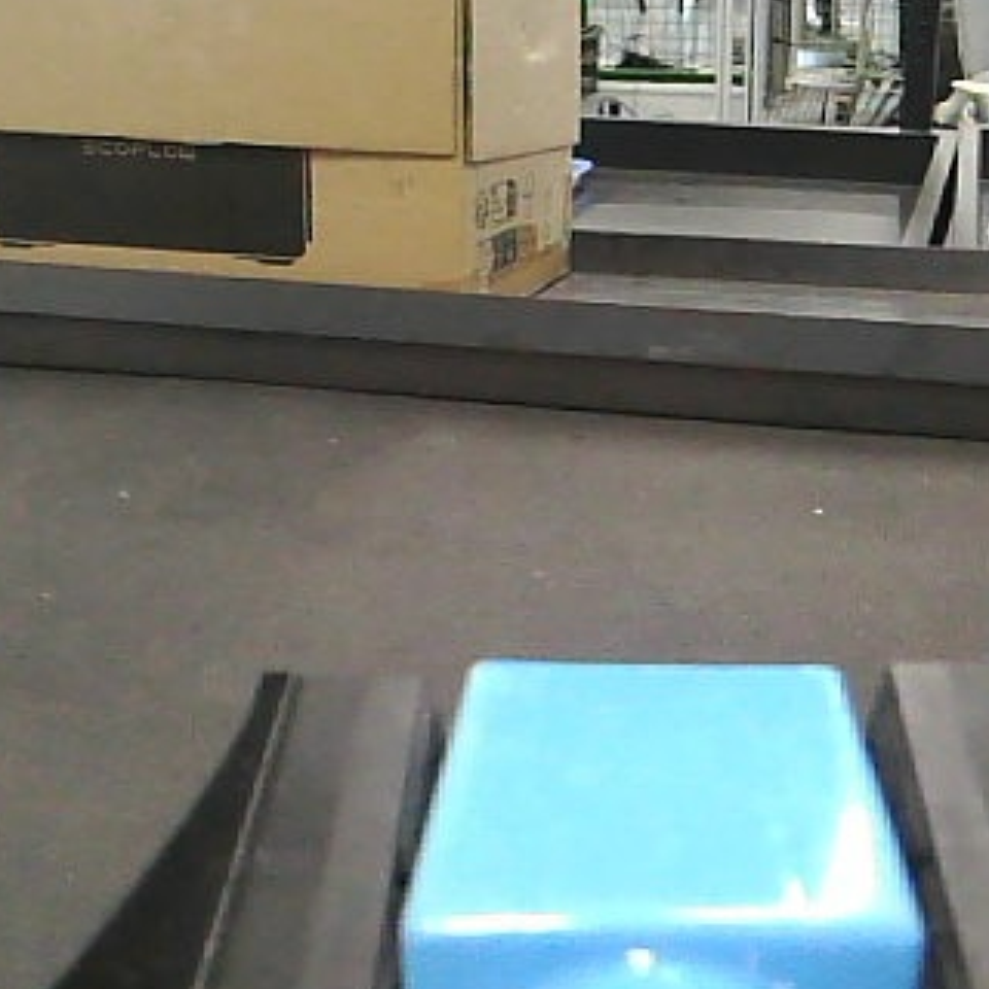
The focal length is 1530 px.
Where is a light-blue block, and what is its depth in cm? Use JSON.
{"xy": [666, 925], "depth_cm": 8.6}
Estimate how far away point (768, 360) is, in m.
0.932
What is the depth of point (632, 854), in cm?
9.1
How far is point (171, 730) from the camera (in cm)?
66.5
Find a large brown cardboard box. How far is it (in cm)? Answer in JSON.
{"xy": [199, 106], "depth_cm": 98.6}
